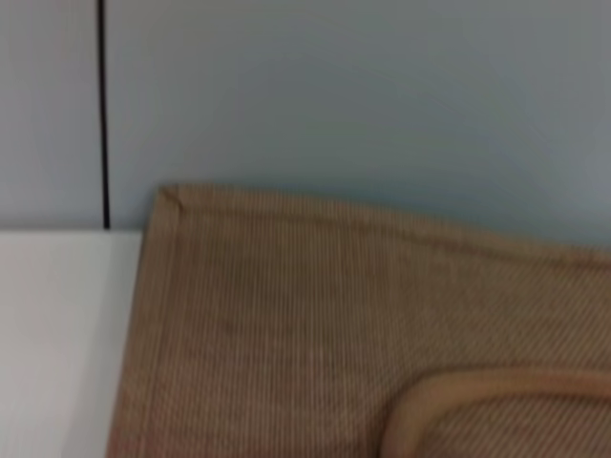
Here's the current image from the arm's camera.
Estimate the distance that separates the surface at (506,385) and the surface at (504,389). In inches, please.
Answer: around 0.1 inches
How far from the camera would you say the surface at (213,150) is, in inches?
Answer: around 11.7 inches
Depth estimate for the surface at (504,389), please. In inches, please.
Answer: around 11.3 inches
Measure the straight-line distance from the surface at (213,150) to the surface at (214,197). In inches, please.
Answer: around 1.2 inches
